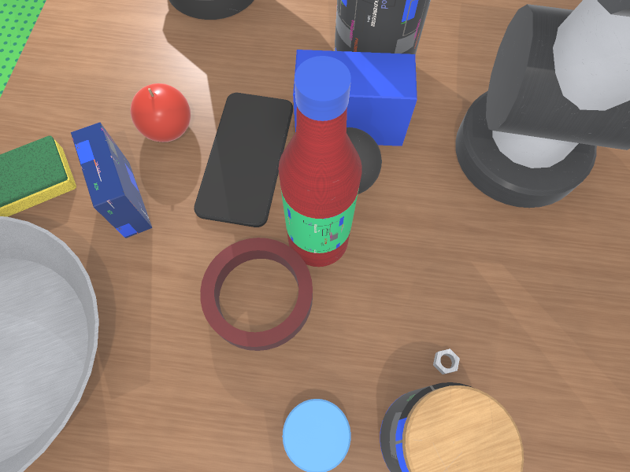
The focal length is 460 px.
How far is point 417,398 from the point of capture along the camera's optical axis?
0.318m

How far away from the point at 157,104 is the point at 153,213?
10.9 centimetres

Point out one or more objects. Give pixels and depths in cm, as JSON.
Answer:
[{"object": "box", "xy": [110, 180], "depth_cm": 39.7}, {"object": "bottle", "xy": [320, 164], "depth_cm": 29.1}, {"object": "phone", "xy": [244, 160], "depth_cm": 48.0}]

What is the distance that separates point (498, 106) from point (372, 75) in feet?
0.386

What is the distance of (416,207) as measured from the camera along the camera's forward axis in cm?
47.0

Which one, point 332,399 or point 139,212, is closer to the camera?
point 332,399

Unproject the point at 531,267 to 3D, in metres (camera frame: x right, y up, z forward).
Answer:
(0.211, -0.031, 0.446)

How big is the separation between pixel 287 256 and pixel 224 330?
8.7 cm

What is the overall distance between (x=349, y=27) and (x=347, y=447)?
373 mm

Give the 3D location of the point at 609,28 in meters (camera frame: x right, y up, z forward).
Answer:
(0.177, 0.125, 0.276)

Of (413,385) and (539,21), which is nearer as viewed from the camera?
(539,21)

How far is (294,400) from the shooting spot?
0.400 meters

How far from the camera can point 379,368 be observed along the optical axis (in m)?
0.410

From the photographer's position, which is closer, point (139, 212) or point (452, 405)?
point (452, 405)

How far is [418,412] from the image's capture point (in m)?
0.299

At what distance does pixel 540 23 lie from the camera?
13.56 inches

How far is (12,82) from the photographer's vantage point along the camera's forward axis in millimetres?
527

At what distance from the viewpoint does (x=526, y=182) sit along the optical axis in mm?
442
